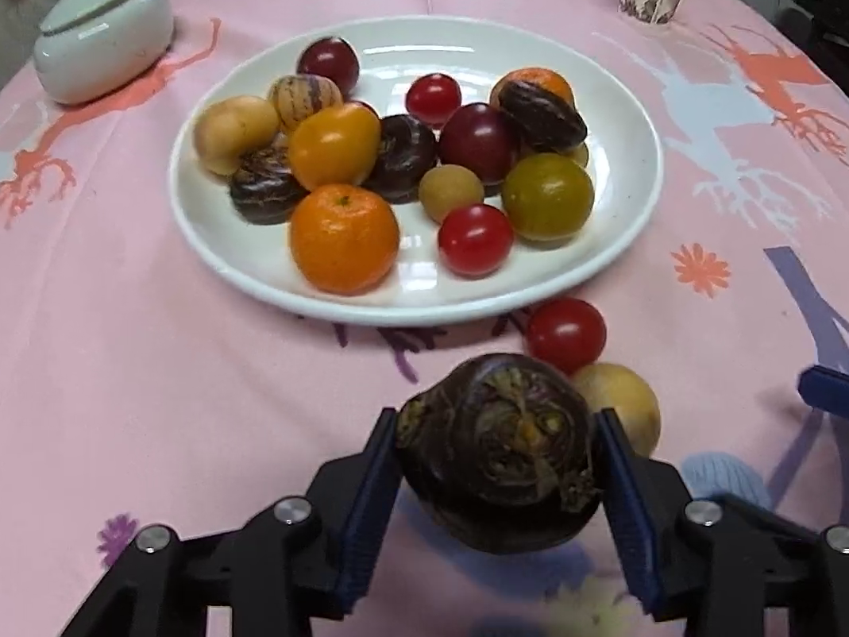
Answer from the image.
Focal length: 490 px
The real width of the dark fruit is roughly 4.3 cm.
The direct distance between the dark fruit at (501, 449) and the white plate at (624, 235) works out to 12.0 cm.
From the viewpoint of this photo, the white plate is 19.0 cm away.
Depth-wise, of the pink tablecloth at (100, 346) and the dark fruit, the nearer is the dark fruit.
